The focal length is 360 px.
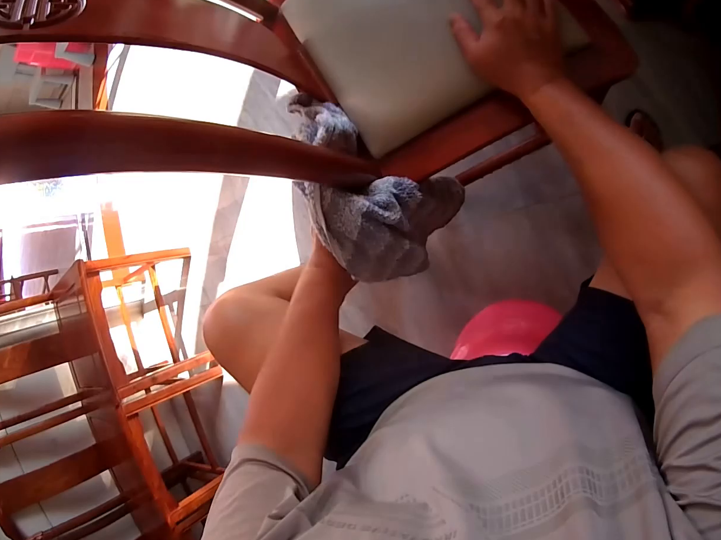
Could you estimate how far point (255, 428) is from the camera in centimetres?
34.1

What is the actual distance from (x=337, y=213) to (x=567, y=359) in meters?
0.310

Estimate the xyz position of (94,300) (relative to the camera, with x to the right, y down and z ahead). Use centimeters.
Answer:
(-77.8, 6.7, 85.5)

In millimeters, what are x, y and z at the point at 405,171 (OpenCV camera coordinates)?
(54, -118, 423)

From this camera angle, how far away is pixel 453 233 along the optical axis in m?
0.836

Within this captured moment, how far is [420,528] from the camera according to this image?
20.9 cm

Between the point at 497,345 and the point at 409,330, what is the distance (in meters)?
0.274

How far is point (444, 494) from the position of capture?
22.4cm

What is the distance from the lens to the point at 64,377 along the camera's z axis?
996 mm

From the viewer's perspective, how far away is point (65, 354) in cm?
99.2

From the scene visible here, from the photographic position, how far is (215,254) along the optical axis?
3.786 feet

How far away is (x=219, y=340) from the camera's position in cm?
45.6

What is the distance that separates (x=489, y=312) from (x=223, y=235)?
0.847 meters

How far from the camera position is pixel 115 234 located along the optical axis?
4.666 feet

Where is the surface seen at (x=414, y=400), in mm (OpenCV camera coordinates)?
(59, 138, 369)

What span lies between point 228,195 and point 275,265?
0.285 meters

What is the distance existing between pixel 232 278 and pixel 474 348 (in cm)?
78.4
